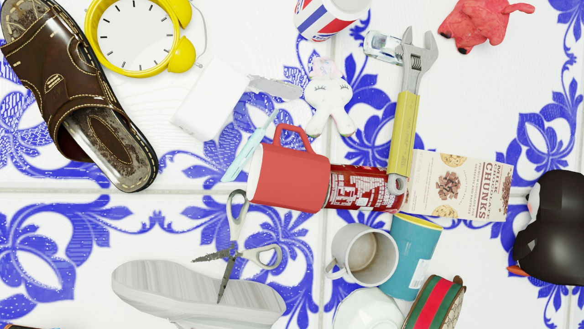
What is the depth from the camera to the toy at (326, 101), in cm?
62.1
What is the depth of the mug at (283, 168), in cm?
58.8
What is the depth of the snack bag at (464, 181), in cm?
67.1
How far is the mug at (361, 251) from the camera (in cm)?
62.9
